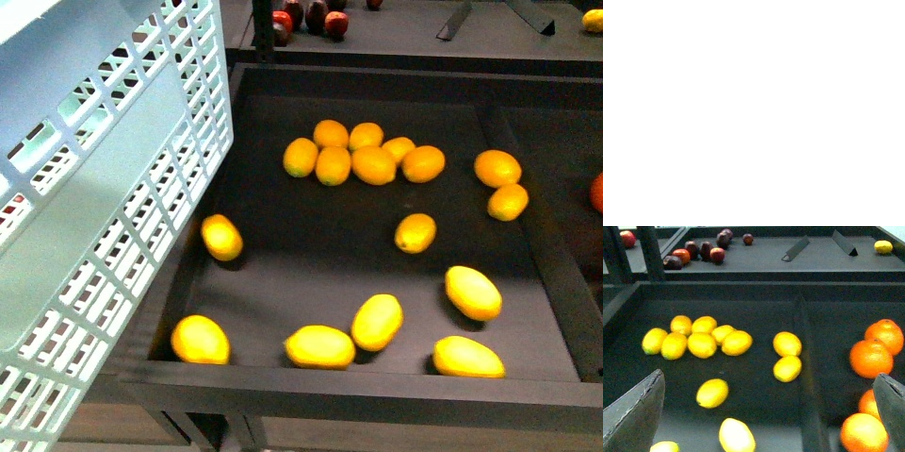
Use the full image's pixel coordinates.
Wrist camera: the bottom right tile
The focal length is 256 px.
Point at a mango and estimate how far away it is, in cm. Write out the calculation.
Position in the image: (736, 439)
Edge pixels: (723, 449), (750, 430)
Apparent size = sqrt((750 - 723)^2 + (449 - 430)^2) = 33 px
Real size: about 5.8 cm
Depth = focal length * real size / apparent size = 256 * 5.8 / 33 = 45.0 cm
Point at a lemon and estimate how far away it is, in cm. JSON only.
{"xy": [712, 392], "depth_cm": 56.2}
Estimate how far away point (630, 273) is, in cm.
100.1
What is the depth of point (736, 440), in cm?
45.3
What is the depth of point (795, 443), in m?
0.50
